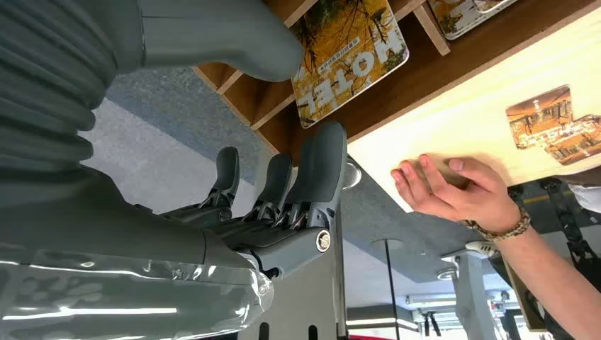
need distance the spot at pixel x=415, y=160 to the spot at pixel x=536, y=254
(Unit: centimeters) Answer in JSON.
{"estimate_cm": 22.3}
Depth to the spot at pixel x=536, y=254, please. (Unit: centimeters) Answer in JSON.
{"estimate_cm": 43.5}
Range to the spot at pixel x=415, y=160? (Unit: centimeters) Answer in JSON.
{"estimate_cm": 43.0}
